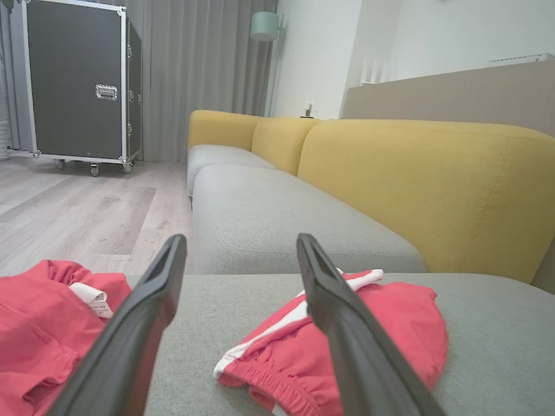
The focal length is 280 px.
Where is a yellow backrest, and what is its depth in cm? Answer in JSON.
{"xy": [463, 184], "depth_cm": 69.1}
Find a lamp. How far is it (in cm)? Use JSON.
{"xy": [266, 25], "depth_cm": 276.8}
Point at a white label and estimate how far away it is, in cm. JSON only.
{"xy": [89, 293], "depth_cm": 26.5}
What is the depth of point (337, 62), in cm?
187.4
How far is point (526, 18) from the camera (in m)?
1.023
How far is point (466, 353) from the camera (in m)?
0.304
